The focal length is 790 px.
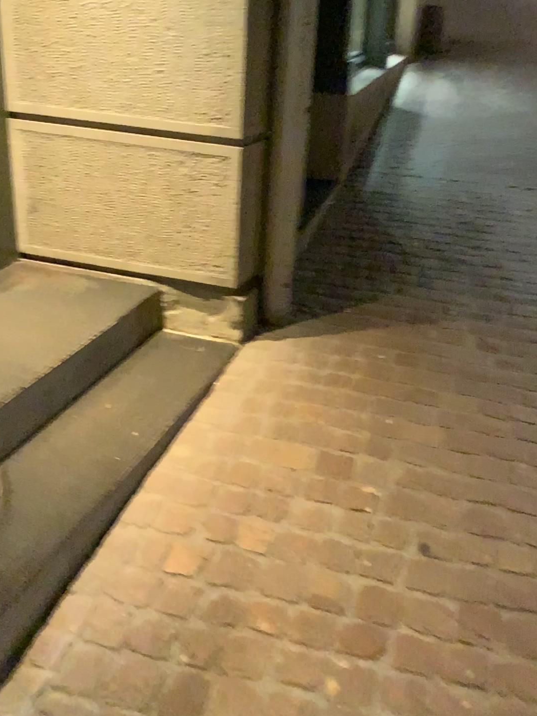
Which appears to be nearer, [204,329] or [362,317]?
[204,329]

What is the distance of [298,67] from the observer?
267 cm

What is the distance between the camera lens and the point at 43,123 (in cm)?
261

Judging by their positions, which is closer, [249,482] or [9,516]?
[9,516]

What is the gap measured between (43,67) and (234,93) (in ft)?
2.10

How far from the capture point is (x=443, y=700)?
150 cm

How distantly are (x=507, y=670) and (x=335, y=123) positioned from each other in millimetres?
3445

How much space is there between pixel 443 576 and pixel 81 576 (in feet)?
2.65

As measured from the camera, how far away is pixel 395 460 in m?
2.17

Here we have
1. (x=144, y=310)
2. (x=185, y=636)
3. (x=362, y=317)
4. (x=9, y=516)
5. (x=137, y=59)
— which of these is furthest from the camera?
(x=362, y=317)

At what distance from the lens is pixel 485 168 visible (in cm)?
476

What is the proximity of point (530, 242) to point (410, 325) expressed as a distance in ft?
3.86

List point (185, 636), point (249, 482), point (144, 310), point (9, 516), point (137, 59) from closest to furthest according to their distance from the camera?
point (185, 636), point (9, 516), point (249, 482), point (137, 59), point (144, 310)

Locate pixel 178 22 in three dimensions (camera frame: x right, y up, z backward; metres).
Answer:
(-0.27, 0.99, -2.35)

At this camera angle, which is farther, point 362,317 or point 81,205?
point 362,317

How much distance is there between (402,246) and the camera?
356cm

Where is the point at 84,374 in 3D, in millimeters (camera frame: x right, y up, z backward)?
(-533, -47, -2314)

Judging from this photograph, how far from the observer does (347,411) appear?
7.76ft

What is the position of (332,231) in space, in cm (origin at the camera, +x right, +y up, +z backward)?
(29, 58, -367)

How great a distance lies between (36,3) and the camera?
2.46 metres

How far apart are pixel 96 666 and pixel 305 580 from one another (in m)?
0.48

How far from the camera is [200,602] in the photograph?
1.69 meters

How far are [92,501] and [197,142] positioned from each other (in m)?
1.19
